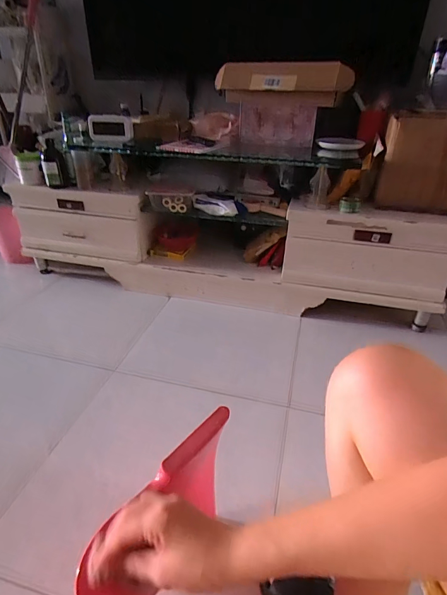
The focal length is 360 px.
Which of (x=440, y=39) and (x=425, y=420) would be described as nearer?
(x=425, y=420)

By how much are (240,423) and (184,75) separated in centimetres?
115.9

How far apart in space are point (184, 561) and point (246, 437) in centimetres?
54.3

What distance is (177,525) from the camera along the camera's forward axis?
333 mm

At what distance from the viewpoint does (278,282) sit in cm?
132.4

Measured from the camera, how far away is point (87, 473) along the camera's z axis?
782mm

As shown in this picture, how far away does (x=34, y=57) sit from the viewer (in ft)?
4.958

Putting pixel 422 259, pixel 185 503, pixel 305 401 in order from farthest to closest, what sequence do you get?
pixel 422 259, pixel 305 401, pixel 185 503

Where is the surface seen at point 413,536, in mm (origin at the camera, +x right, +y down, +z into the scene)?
(153, 193, 289)

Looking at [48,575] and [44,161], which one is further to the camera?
[44,161]

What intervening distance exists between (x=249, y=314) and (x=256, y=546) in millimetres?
1049

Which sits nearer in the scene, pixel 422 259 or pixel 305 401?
pixel 305 401

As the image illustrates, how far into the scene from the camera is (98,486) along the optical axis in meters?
0.761

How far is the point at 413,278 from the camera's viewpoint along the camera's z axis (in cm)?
119.9

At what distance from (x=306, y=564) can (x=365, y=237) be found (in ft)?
3.367

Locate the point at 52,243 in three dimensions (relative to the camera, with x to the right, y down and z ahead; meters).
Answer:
(-0.705, -0.223, 1.475)

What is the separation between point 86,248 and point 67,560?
1.084 meters

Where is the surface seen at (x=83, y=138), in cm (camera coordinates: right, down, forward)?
(-51.4, -58.3, 131.3)

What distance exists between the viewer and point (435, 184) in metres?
1.102

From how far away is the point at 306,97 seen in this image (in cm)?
110.7

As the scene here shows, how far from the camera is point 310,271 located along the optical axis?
4.170 feet

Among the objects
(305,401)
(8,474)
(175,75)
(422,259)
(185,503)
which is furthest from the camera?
(175,75)

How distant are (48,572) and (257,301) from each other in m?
0.979
